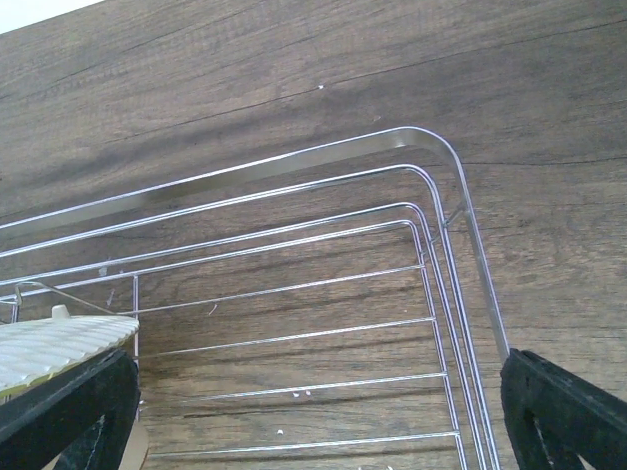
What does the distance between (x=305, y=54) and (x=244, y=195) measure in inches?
5.01

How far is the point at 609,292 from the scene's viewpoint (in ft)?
0.726

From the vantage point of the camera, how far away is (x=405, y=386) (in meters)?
0.237

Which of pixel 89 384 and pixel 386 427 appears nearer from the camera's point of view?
pixel 89 384

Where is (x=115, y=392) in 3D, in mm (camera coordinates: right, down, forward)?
(-44, 35, 85)

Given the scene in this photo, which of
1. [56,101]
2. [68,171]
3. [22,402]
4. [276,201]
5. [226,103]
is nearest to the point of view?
[22,402]

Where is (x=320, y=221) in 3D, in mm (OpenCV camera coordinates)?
(5, -10, 277)

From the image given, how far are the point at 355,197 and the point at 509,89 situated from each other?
0.129 metres

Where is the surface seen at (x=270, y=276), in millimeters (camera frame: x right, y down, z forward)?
(-30, 29, 277)

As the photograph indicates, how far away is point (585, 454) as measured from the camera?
6.6 centimetres

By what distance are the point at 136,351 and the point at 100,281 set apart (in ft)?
0.223

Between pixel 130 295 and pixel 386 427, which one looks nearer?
pixel 386 427

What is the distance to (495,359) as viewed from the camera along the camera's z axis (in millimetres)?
228

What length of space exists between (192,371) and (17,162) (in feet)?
0.910

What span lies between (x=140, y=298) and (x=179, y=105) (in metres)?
0.167

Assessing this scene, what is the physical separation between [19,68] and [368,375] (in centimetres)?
46.2

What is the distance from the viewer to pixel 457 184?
25.9 cm

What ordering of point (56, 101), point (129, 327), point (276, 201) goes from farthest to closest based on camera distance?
point (56, 101), point (276, 201), point (129, 327)

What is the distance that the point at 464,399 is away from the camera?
227mm

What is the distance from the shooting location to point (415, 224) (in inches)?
10.22

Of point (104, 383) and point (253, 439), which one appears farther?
point (253, 439)

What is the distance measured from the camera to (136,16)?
1.245ft

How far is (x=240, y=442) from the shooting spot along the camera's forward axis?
25.3cm
